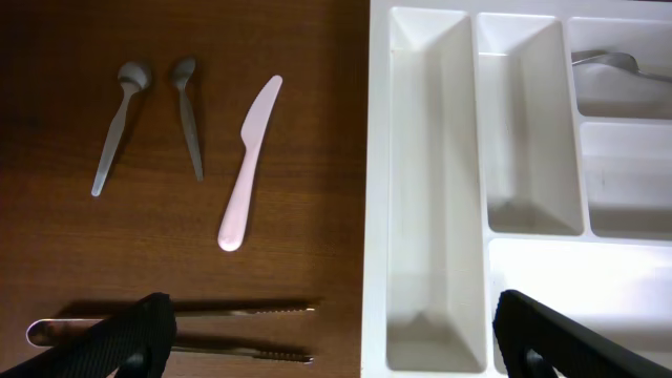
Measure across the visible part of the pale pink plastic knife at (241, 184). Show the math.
True span ≈ 16.4 cm
Edges: (225, 250), (267, 83)
Apparent span = √((267 - 225)² + (250 - 83)²) = 172 px
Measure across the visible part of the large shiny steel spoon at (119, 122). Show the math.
True span ≈ 13.3 cm
Edges: (95, 196), (139, 63)
Apparent span = √((139 - 95)² + (196 - 63)²) = 140 px
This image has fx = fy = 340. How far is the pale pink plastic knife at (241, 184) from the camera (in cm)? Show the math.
Distance from the camera = focal length × true span / apparent span = 340 × 16.4 / 172 = 32.4 cm
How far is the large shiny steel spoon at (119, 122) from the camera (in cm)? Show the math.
Distance from the camera = focal length × true span / apparent span = 340 × 13.3 / 140 = 32.3 cm
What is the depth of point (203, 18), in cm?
35.0
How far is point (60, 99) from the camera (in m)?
0.33
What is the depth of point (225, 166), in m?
0.32
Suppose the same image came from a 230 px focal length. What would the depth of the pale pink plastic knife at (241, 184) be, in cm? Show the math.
Distance from the camera = focal length × true span / apparent span = 230 × 16.4 / 172 = 21.9 cm
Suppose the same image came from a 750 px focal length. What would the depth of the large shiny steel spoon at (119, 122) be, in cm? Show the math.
Distance from the camera = focal length × true span / apparent span = 750 × 13.3 / 140 = 71.2 cm
